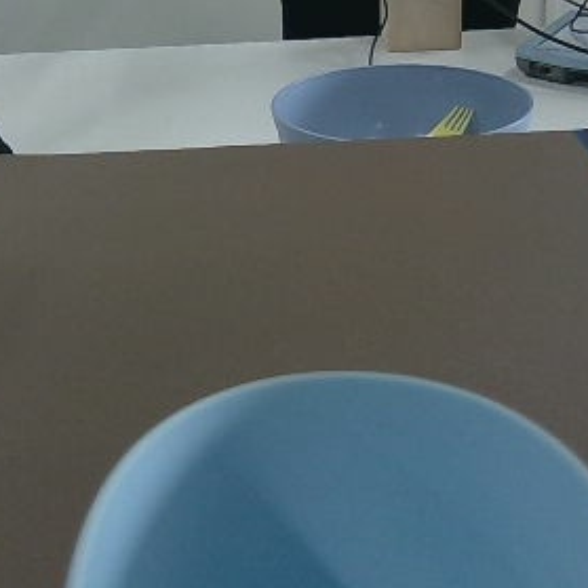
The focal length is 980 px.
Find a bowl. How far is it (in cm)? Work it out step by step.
Position in the image: (374, 102)
Endpoints: (272, 107), (529, 95)
Apparent span = sqrt((529 - 272)^2 + (107 - 95)^2) = 257 px
Actual span: about 19.6 cm
Depth = focal length * actual span / apparent span = 980 * 19.6 / 257 = 74.7 cm
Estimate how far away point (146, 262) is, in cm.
49.7
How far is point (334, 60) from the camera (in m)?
1.210
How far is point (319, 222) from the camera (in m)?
0.533
